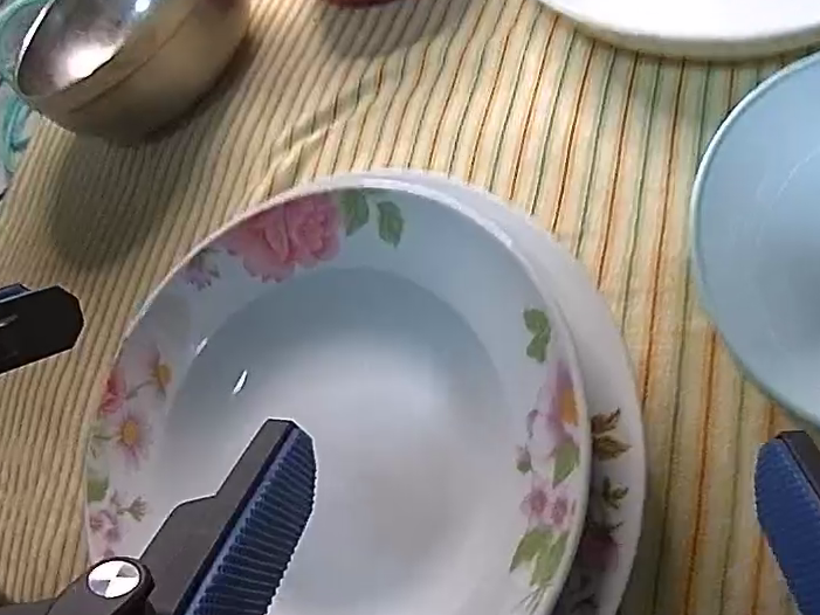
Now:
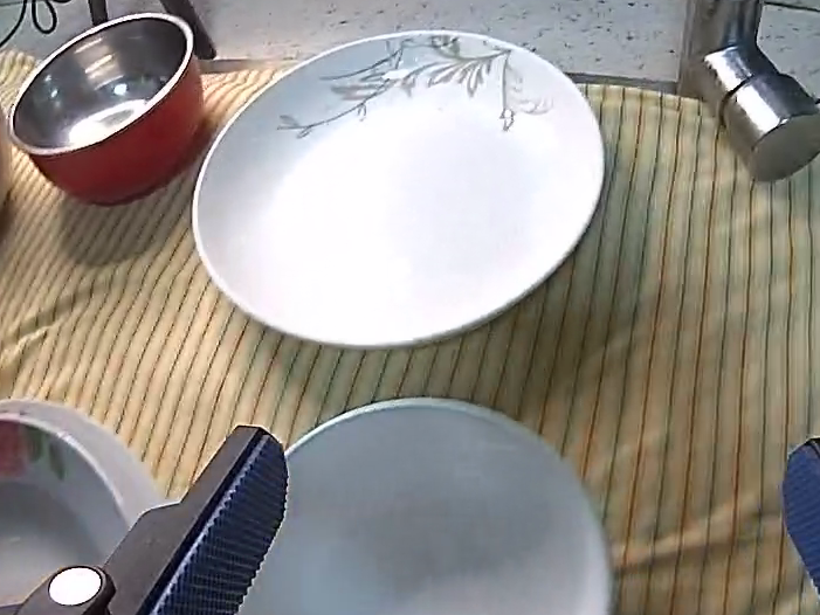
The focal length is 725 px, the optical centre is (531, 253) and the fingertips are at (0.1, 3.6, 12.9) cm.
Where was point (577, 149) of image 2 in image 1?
out of view
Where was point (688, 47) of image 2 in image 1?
out of view
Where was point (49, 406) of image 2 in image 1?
[363, 174]
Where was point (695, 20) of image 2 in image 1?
out of view
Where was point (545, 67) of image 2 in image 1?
out of view
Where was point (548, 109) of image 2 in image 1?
out of view
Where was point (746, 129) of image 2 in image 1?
out of view
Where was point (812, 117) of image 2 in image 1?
out of view
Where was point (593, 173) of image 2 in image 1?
out of view
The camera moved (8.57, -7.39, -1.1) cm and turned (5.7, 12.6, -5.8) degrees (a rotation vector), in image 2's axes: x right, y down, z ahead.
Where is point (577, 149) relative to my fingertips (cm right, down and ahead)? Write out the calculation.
Same point in image 1: out of view, so can't triangulate
Depth ~ 30.9 cm
Right of the camera = (x - centre x) * depth / focal length = (577 - 531) * 30.9 / 725 = 2.0 cm
Down from the camera = (y - centre y) * depth / focal length = (149 - 253) * 30.9 / 725 = -4.4 cm
From the fingertips = (right, down, depth) - fingertips = (2.0, -4.4, 30.9) - (0.1, 3.6, 12.9) = (1.9, -8.0, 18.0) cm
Would closing now pinch that exact spot? no
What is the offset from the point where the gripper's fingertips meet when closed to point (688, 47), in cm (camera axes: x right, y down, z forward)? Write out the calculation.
Same point in image 1: out of view, so can't triangulate
Depth ~ 33.1 cm
Right of the camera ~ 7.5 cm
Down from the camera ~ -9.8 cm
From the fingertips = (right, down, depth) - fingertips = (7.5, -9.8, 33.1) - (0.1, 3.6, 12.9) = (7.4, -13.4, 20.2) cm
Would closing now pinch that exact spot? no
